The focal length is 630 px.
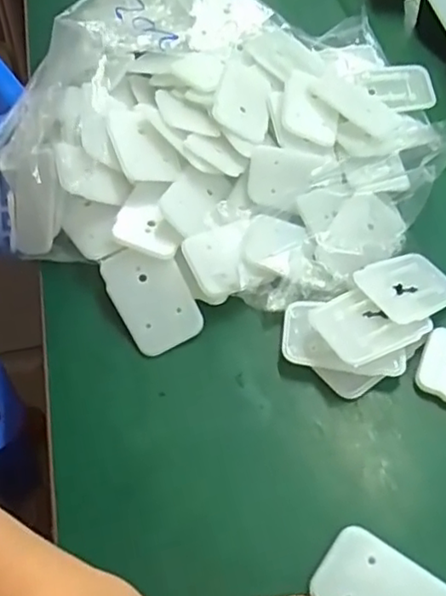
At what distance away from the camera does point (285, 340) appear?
1.221 feet

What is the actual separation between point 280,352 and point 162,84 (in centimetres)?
22.3

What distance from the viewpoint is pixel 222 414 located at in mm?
356

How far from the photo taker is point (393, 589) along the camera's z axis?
12.07 inches

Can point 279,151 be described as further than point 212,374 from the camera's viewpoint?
Yes

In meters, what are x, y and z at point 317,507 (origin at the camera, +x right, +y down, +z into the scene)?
(0.047, 0.104, 0.329)

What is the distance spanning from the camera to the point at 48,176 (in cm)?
39.5

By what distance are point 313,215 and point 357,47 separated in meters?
0.165

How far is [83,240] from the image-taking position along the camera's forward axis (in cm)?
40.7

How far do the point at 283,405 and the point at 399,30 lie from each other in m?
0.399

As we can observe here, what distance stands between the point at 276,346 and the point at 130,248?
108 mm

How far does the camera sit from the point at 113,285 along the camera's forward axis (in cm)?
38.8

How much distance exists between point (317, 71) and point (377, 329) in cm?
21.8

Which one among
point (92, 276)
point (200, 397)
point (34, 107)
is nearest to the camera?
point (200, 397)

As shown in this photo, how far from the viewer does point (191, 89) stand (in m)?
0.450

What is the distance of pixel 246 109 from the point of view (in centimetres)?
43.4

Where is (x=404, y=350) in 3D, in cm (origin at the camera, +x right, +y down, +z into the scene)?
(10.4, 3.0, 37.0)

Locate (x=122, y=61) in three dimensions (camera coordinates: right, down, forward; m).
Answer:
(-0.076, -0.178, 0.465)

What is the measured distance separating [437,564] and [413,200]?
0.695 ft

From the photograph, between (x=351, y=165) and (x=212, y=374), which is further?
(x=351, y=165)

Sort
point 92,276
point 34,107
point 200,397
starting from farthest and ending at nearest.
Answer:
point 34,107 > point 92,276 > point 200,397

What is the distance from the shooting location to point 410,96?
1.527ft

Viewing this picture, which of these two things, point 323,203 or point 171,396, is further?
point 323,203
